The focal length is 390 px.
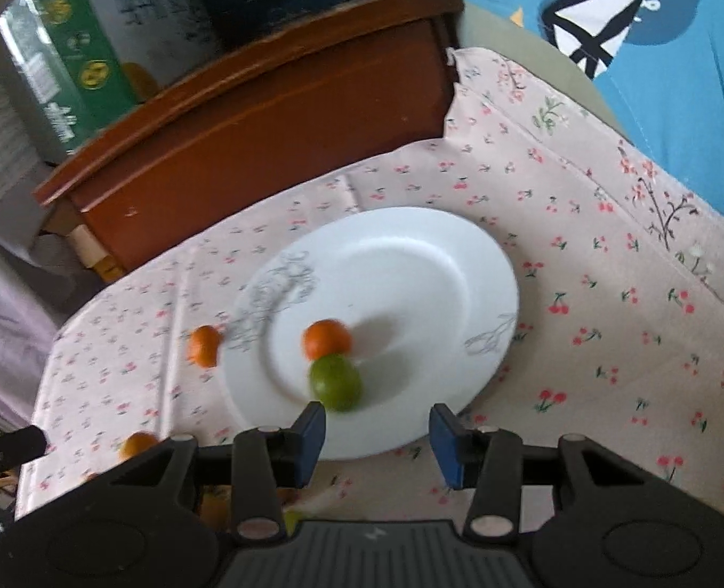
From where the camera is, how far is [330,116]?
0.364m

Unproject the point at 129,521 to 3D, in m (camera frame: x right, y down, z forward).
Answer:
(-0.039, 0.037, 0.050)

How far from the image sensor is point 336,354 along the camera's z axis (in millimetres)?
219

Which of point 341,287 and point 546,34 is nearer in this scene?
point 546,34

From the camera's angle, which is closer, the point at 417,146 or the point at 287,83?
the point at 287,83

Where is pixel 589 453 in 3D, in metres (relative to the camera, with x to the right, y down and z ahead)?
(0.050, 0.035, 0.072)

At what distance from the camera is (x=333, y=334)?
0.227 m

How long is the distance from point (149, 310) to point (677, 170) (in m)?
0.435

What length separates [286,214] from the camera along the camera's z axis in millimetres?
386

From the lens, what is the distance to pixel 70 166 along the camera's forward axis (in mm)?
314

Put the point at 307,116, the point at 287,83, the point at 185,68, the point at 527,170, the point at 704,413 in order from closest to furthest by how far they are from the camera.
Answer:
the point at 704,413
the point at 527,170
the point at 287,83
the point at 307,116
the point at 185,68

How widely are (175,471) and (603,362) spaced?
0.202m

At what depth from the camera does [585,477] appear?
0.205 ft

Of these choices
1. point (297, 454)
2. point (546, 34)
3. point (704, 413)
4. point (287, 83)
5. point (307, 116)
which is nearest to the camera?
point (297, 454)

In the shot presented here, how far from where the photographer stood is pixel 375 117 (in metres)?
0.374

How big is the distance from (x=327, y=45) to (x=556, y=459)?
0.351 m

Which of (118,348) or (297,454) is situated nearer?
(297,454)

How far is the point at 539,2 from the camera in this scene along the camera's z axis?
0.178 meters

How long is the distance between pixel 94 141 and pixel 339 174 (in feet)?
0.851

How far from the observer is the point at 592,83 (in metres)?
0.168

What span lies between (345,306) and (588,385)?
163mm

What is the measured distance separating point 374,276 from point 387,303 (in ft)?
0.095

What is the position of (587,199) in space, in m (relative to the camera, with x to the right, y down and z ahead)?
(0.144, -0.063, 0.221)
